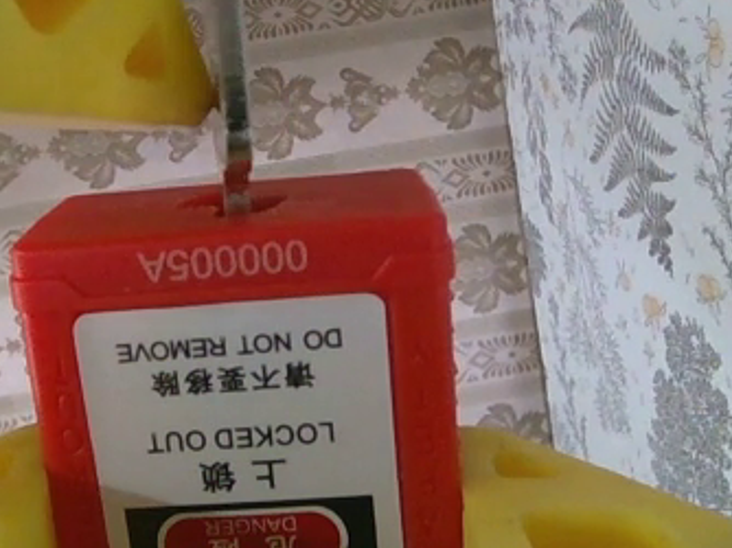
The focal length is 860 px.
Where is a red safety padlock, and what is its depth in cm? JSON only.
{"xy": [233, 426], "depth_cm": 7.4}
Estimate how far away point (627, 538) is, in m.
0.071
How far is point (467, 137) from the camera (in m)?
0.642
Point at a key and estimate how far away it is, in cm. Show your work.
Location: (231, 84)
Opposite edges: (14, 268), (452, 267)
Size in the image = √((452 - 14)² + (268 - 267)²) = 438 px
Actual size ≈ 3.7 cm
Distance = focal length · actual size / size in the image = 860 · 3.7 / 438 = 7.3 cm
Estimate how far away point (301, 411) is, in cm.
7.4
